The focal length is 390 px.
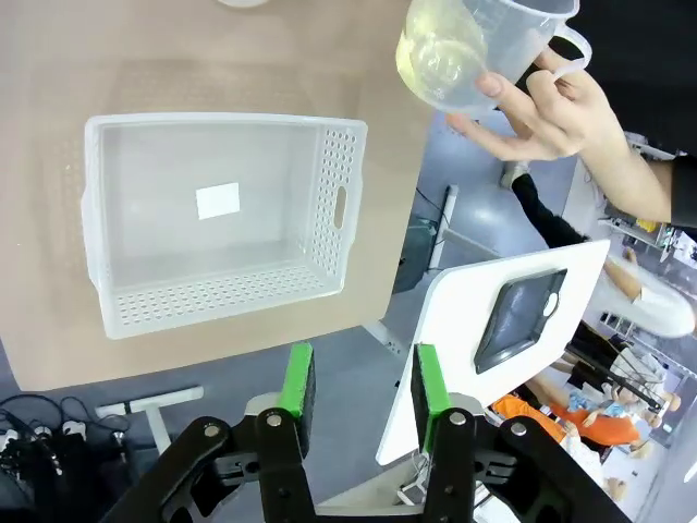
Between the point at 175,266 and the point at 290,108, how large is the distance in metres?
0.227

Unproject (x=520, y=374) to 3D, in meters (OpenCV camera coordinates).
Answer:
(0.629, 0.404, 1.343)

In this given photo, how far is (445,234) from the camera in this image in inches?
87.72

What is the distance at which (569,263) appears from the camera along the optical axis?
1.198 metres

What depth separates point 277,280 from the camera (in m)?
0.488

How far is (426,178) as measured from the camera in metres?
2.085

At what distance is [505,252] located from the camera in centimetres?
296.2

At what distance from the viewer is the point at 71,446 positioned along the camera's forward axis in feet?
3.726

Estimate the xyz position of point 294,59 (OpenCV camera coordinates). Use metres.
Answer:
(-0.064, -0.236, 0.407)

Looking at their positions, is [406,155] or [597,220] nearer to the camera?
[406,155]

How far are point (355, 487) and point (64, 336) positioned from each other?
3.111 m

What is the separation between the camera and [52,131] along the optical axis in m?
0.287

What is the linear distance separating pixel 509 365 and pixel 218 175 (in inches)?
44.71

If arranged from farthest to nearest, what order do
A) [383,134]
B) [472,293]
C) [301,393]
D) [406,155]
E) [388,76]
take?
[472,293]
[406,155]
[383,134]
[388,76]
[301,393]

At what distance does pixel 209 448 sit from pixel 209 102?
14.86 inches

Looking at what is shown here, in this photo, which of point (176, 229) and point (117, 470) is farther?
point (117, 470)

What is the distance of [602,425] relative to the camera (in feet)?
7.978

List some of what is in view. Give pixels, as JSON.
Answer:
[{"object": "beaker", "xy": [457, 49]}]
